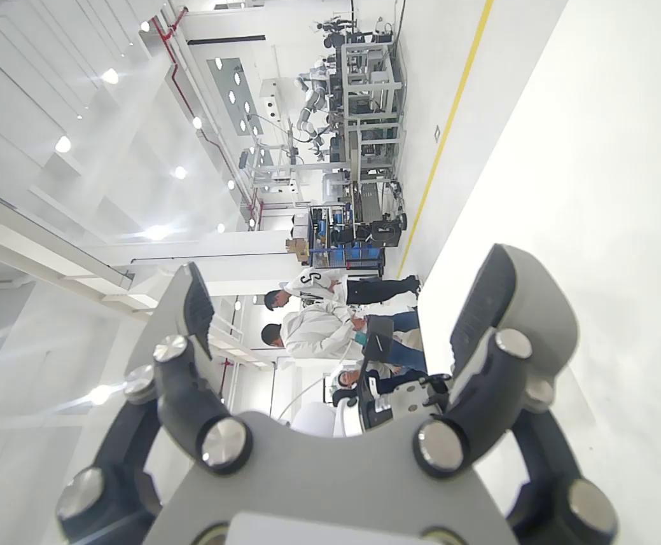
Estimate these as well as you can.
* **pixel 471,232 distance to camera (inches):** 20
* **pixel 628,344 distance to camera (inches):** 9
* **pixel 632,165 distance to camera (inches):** 8
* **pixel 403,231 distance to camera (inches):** 158
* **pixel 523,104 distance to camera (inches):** 13
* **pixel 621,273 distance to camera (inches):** 9
